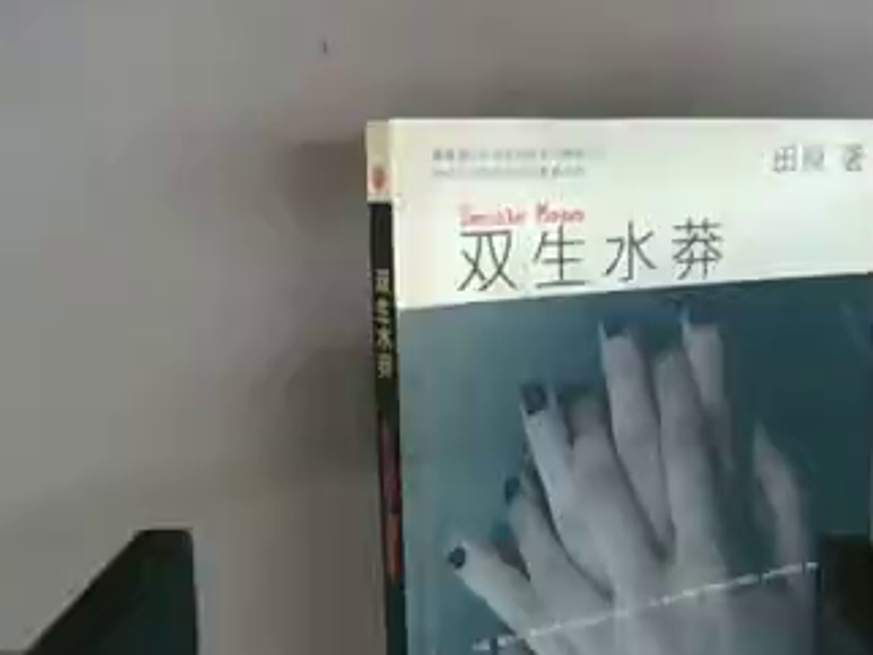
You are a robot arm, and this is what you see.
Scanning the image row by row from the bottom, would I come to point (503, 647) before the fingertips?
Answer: Yes.
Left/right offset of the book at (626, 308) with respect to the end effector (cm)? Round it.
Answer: The sideways correction needed to align the end effector with the book at (626, 308) is 2 centimeters right.
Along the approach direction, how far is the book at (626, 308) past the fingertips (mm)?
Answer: The forward offset of the book at (626, 308) from the gripper's fingertips along the gripper's axis is 154 millimeters.
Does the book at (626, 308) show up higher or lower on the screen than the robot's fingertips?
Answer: The book at (626, 308) is higher in the photo.
